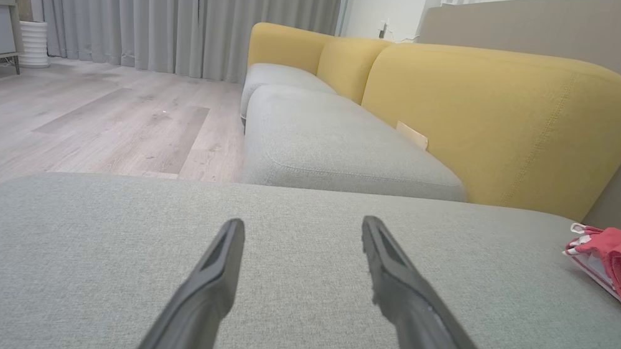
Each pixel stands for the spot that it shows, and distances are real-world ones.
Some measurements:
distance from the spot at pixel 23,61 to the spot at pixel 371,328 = 3.488 meters
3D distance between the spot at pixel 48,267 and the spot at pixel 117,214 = 0.095 meters
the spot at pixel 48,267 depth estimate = 0.245 meters
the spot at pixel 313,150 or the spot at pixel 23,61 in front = The spot at pixel 313,150
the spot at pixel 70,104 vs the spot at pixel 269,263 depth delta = 1.547 meters
